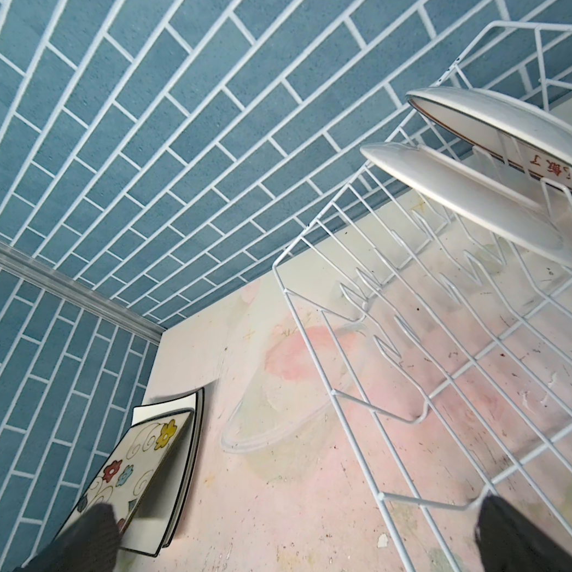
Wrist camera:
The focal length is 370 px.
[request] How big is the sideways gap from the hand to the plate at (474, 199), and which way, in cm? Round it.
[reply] Right 13 cm.
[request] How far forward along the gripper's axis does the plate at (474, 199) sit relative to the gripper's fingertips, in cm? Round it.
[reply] 19 cm.
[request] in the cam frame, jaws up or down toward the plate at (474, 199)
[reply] Up.
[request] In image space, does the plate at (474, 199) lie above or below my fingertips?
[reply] Above.
